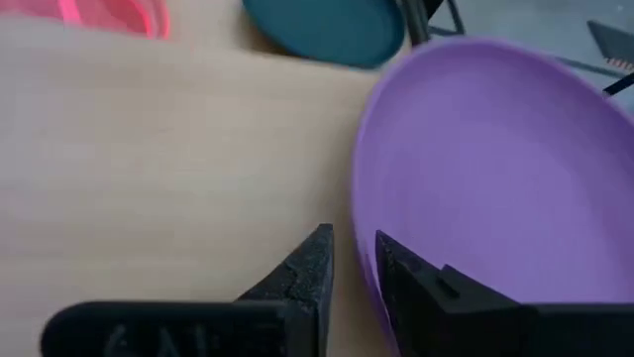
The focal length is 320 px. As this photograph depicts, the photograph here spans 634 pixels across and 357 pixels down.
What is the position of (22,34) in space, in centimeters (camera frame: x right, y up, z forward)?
(-11.6, 5.7, 12.5)

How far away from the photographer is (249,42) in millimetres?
343

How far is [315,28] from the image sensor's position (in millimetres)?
361

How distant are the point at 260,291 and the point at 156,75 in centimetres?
11.3

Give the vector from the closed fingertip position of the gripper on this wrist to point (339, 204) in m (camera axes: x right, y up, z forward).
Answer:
(-0.002, 0.008, 0.027)

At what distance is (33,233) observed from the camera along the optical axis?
0.325ft

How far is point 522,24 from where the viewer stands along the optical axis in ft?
7.261

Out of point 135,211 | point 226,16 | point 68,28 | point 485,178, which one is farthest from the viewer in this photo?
point 226,16

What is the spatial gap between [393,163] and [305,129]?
1.72 inches

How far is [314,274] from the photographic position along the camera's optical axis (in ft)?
0.231

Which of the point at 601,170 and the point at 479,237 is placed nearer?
the point at 479,237

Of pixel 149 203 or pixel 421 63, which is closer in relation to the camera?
pixel 149 203

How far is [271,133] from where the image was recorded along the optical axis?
14.0 cm

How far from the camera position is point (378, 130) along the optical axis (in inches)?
5.78

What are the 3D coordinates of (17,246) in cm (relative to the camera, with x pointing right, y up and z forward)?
(-9.2, -2.0, 9.7)

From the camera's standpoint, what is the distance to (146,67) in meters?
0.135

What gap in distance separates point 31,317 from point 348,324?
0.097 metres

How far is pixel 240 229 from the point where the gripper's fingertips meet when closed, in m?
0.041

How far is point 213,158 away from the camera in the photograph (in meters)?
0.127

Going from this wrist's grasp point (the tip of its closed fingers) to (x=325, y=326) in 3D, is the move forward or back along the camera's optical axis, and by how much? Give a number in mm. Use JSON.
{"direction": "back", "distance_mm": 30}

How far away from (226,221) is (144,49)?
86mm

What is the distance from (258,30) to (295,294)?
35.3 cm

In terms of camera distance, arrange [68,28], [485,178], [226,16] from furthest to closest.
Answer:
[226,16], [485,178], [68,28]

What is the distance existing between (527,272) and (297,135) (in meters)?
0.126

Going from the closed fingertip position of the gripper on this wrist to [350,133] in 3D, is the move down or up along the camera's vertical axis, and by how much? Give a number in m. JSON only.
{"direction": "up", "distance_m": 0.041}

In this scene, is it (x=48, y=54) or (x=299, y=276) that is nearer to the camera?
(x=299, y=276)

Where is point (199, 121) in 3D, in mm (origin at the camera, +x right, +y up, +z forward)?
(-49, 24, 132)
